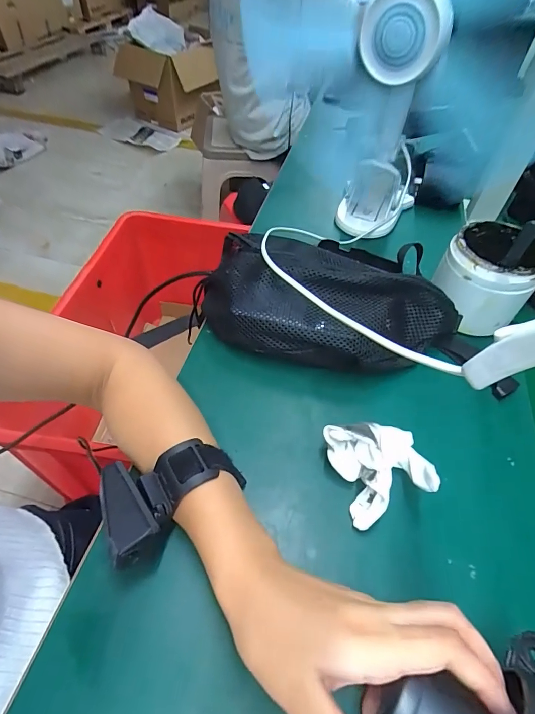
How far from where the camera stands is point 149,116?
1.89m

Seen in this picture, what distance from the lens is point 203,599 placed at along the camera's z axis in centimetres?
26.8

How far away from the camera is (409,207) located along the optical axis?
1.879 feet

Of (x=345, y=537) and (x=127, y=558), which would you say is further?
(x=345, y=537)

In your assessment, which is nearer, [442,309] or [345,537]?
[345,537]

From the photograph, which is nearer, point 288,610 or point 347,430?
point 288,610

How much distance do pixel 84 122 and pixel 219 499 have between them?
2274 mm

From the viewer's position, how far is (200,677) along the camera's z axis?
0.24 m

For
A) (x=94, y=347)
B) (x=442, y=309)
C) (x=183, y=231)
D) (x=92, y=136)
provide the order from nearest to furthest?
(x=94, y=347) → (x=442, y=309) → (x=183, y=231) → (x=92, y=136)

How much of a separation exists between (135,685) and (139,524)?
0.329 feet

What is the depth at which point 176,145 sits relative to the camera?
72.90 inches

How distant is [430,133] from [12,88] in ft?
7.74

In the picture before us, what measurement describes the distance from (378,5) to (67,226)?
63.76 inches

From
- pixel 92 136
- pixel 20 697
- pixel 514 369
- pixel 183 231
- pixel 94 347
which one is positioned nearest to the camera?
pixel 514 369

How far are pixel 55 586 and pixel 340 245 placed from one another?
47.0cm

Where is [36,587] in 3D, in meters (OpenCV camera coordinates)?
(-0.202, 0.202, 0.334)

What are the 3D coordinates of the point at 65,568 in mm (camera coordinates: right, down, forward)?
(-190, 199, 359)

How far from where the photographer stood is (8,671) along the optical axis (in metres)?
0.29

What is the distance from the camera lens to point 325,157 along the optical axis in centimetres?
81.5

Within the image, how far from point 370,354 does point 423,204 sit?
1.184 feet

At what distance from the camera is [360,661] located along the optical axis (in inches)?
7.17

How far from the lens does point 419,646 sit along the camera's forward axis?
0.18 m

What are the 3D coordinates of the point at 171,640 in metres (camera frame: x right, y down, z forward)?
(-0.064, 0.190, 0.256)
